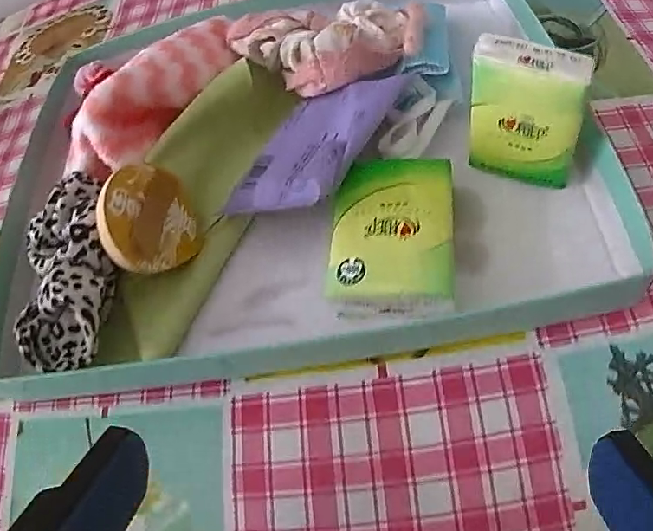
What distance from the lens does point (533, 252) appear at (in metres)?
0.210

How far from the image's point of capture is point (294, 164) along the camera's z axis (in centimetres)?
22.3

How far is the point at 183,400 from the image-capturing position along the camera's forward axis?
211 mm

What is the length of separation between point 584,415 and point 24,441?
9.66 inches

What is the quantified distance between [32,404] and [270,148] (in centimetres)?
16.9

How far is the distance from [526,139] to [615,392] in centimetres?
10.8

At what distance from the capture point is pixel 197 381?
0.209m

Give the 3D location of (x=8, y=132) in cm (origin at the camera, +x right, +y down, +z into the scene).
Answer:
(-24.6, -10.2, 34.8)

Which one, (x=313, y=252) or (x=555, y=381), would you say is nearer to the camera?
(x=555, y=381)

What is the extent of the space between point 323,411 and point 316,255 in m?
0.068

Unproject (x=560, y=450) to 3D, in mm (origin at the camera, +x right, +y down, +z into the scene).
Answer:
(83, 67, 170)

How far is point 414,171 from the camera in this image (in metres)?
0.212

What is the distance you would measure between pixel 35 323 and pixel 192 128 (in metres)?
0.115

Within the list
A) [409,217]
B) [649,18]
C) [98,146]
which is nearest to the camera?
[409,217]

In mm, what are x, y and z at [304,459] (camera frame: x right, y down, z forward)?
(-9, 72, 188)

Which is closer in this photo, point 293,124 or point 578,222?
point 578,222

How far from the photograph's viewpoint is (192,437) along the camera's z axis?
0.660 feet

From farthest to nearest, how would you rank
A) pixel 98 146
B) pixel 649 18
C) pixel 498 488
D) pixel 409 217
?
pixel 649 18 → pixel 98 146 → pixel 409 217 → pixel 498 488

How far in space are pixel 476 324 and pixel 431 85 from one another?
0.127m

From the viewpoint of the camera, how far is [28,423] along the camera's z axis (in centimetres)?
22.1

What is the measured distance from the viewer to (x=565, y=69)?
6.85 inches

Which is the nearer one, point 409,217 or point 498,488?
point 498,488

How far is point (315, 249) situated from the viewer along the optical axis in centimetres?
23.1
